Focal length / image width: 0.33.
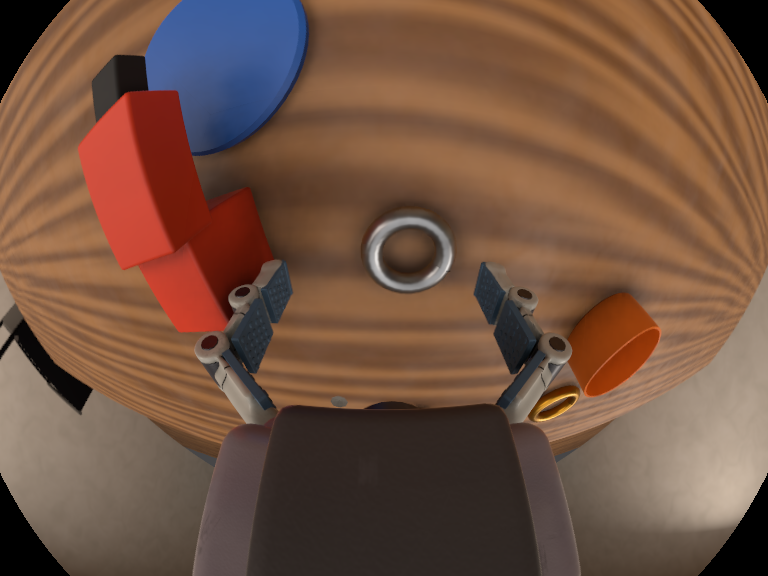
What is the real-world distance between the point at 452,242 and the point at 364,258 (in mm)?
53

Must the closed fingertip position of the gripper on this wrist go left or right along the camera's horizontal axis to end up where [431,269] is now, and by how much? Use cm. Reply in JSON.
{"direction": "right", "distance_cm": 3.0}

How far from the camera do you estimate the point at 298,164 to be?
0.424 ft

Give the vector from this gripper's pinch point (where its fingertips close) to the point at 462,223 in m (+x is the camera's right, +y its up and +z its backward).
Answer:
(0.049, 0.034, -0.012)

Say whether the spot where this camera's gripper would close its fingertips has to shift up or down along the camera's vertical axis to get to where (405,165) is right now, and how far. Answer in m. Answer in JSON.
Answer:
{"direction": "up", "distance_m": 0.062}

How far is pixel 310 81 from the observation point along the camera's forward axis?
10.1 centimetres

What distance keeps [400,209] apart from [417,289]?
5.3 centimetres

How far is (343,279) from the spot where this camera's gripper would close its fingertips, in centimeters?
4.5

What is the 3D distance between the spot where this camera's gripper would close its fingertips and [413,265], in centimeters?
3.7

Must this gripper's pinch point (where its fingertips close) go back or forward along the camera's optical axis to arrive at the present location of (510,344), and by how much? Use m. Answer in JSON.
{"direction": "back", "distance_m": 0.040}

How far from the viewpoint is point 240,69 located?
0.09 metres

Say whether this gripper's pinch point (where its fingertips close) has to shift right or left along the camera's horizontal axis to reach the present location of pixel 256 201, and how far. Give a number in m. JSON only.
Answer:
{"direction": "left", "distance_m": 0.080}

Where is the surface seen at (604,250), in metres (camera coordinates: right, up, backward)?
(0.186, 0.032, -0.159)

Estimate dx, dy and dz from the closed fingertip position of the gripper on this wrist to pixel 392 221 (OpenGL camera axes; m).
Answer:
(0.005, 0.030, 0.002)

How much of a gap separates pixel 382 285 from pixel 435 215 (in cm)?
5.5

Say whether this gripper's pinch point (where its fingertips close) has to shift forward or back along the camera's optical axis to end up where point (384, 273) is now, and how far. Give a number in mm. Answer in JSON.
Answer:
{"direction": "forward", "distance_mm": 18}

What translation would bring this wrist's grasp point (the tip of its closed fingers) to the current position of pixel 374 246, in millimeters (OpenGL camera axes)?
(-5, 17, -6)

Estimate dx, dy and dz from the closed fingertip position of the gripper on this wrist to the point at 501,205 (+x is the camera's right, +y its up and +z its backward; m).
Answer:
(0.074, 0.045, -0.004)

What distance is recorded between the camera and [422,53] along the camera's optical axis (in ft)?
0.30

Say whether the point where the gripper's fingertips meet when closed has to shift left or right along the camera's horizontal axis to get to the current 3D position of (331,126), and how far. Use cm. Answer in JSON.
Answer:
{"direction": "left", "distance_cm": 2.8}
